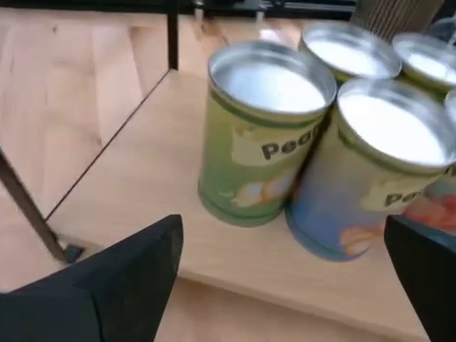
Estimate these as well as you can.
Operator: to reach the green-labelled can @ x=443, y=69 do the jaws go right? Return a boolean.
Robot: True
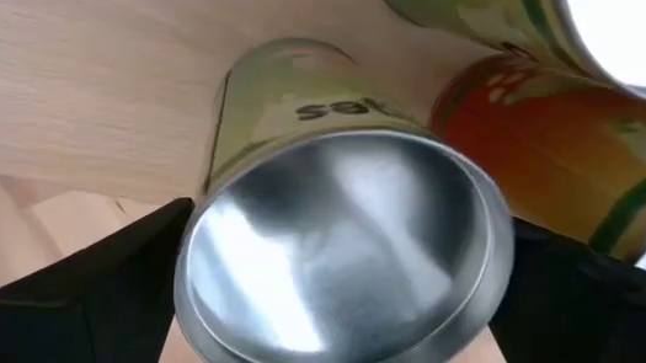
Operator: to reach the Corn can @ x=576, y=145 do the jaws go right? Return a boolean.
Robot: True
